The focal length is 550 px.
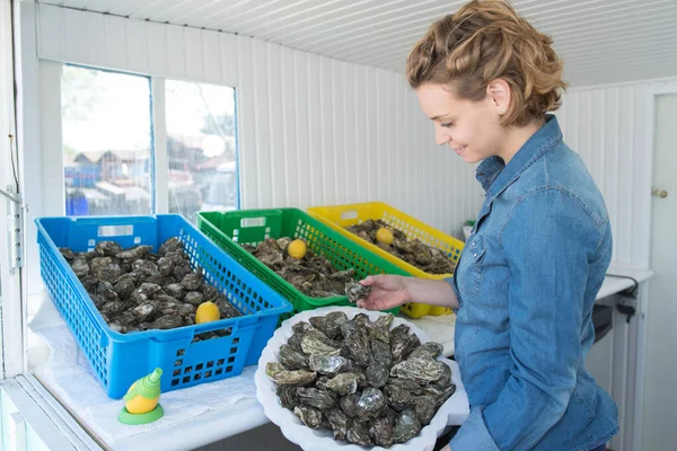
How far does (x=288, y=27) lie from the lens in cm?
189

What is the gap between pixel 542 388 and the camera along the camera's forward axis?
79cm

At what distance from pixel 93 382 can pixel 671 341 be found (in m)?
2.66

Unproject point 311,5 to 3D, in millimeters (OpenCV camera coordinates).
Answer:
(-79, -655, 1618)

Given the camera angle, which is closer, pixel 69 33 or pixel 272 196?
pixel 69 33

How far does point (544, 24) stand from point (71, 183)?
1.57 m

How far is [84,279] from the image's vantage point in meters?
1.33

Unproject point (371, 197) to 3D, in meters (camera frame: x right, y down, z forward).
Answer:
(0.15, -0.13, 2.54)

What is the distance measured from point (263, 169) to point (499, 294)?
1.39m

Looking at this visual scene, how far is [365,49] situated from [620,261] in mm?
1747

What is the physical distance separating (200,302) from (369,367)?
50 centimetres

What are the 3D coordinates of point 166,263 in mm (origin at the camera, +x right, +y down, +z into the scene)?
(-466, 102, 1477)

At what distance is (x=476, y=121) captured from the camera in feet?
2.91

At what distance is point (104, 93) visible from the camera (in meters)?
1.72

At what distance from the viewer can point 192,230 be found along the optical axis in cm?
159

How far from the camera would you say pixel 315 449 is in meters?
0.89

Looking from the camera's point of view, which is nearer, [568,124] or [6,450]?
[6,450]

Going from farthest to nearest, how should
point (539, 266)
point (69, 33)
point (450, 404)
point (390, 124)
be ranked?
point (390, 124) → point (69, 33) → point (450, 404) → point (539, 266)

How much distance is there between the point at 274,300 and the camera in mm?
1283

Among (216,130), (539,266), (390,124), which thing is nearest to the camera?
(539,266)

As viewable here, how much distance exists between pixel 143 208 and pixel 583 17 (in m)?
1.55

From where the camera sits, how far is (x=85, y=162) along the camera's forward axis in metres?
1.68

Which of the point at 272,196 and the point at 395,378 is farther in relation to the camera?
the point at 272,196
